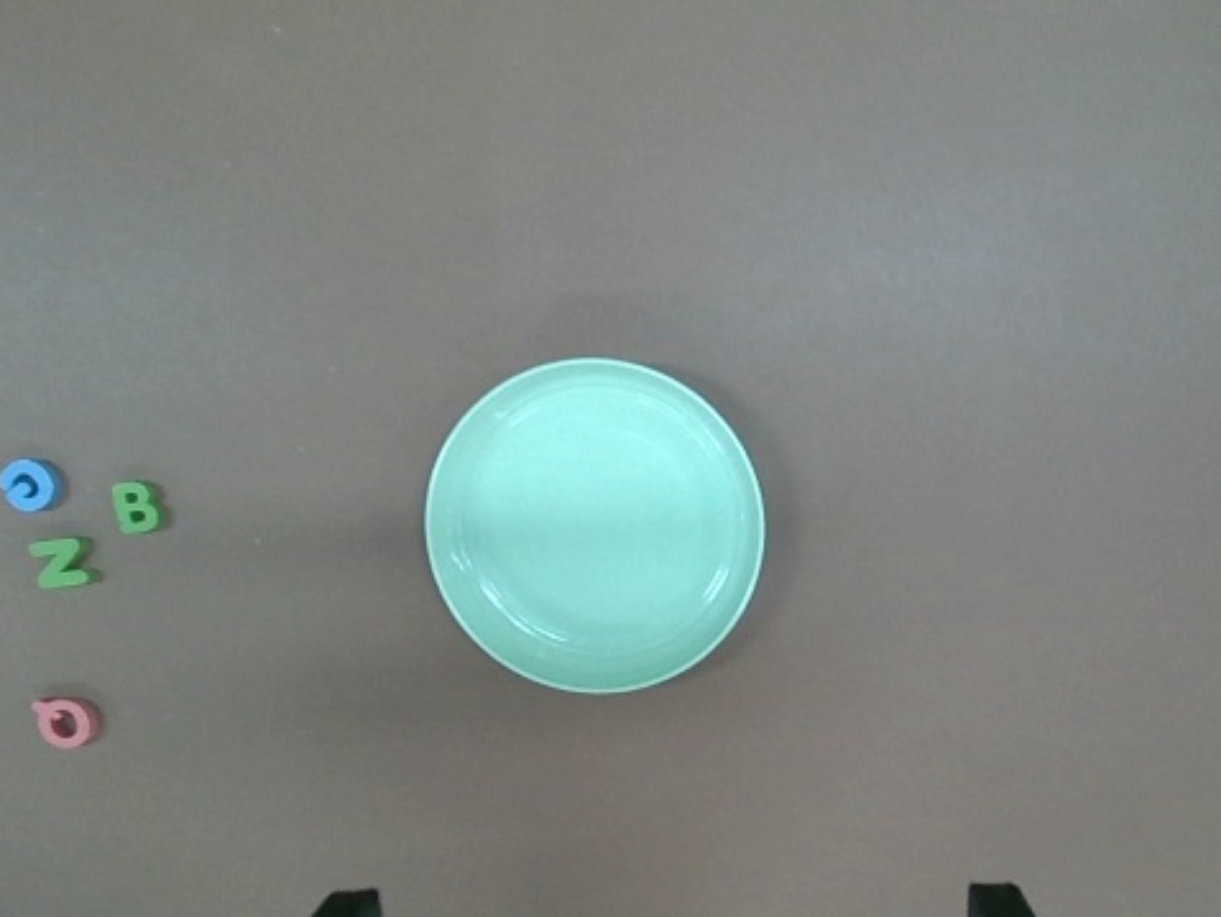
The span of the pale mint green plate located at (596, 507) from edge to edge is 19.7 cm.
Looking through the camera, the pale mint green plate located at (596, 507) is about 59.6 cm away.
